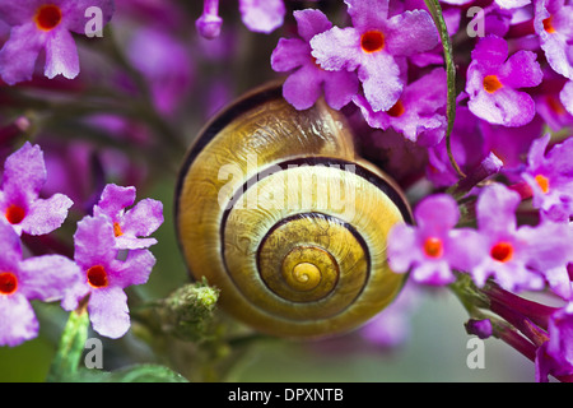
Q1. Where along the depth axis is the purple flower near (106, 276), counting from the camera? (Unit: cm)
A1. ~9 cm.

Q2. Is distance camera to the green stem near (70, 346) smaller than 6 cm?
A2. Nope.

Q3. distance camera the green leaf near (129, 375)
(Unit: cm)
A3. ~9 cm.

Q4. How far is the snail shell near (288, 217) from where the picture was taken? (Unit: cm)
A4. ~9 cm.

